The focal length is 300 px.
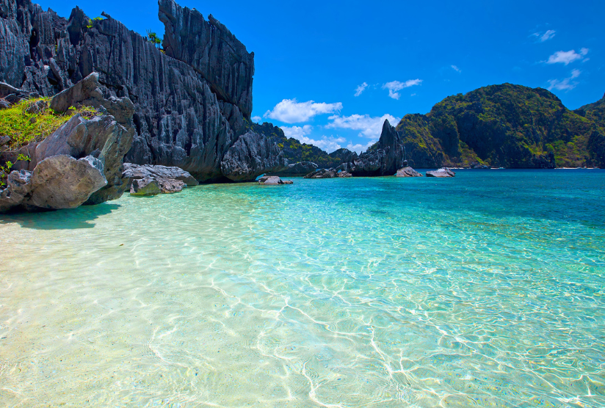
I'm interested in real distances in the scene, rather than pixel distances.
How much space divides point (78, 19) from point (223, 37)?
46.2 ft

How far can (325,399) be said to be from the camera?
2578 mm

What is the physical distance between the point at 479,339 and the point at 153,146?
92.8 ft

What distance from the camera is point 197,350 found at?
3.09 m

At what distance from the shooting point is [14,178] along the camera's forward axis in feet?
28.0

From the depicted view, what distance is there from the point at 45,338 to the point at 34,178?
26.9ft

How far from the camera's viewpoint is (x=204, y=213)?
1229cm

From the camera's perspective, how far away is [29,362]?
2.59m

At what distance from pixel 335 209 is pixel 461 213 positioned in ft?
18.4

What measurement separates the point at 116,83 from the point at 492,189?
35.0m

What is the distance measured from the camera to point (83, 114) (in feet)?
33.6

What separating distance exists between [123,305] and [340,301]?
120 inches

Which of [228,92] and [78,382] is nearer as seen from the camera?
[78,382]

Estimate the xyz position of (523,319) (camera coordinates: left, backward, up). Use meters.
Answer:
(-2.94, -4.30, -1.56)

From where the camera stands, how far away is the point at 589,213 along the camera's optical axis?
14747mm

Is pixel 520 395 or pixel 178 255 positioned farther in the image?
pixel 178 255

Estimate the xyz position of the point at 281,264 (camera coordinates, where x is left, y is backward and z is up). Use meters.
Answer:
(0.45, -6.04, -1.23)

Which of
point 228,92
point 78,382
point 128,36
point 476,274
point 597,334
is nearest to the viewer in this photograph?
point 78,382

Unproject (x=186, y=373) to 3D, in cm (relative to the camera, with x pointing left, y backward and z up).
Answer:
(109, -272, -159)

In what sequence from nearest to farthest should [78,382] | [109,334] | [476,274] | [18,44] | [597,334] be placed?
[78,382]
[109,334]
[597,334]
[476,274]
[18,44]

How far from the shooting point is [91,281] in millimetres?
4529

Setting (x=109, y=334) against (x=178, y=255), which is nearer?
(x=109, y=334)

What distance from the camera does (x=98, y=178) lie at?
29.0 feet
